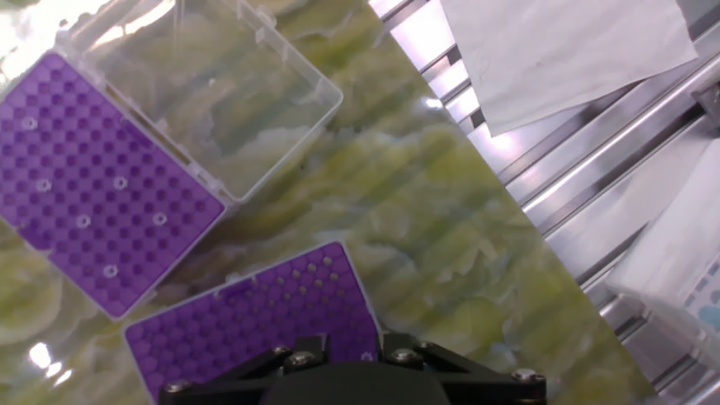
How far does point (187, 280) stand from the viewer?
318 millimetres

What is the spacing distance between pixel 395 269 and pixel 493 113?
11.3 cm

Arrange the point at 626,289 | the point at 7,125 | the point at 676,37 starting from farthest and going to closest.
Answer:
the point at 676,37, the point at 626,289, the point at 7,125

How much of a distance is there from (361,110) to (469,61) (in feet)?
0.24

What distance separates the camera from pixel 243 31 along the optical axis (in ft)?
1.05

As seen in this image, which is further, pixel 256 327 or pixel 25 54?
pixel 25 54

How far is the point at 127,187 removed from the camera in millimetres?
272

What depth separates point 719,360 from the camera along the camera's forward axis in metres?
0.30

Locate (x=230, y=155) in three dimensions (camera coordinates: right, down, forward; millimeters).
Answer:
(-78, -28, 319)

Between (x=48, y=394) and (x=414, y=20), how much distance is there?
1.022 ft

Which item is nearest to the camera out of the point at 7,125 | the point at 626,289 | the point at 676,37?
the point at 7,125

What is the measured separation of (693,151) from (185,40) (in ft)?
1.05

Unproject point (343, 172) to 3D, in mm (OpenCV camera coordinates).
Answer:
(-10, -18, 322)

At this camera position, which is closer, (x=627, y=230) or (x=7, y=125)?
(x=7, y=125)

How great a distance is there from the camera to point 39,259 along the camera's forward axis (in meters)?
0.32

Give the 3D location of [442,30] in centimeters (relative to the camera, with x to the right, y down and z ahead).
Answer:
(5.1, -10.6, 32.6)

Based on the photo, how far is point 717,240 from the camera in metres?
0.28

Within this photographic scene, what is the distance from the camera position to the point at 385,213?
323mm

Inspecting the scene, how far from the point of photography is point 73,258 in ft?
0.89

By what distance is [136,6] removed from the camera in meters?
0.32

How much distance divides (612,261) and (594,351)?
5.6 cm

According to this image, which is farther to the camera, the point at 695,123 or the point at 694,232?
the point at 695,123

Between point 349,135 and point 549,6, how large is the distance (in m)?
0.15
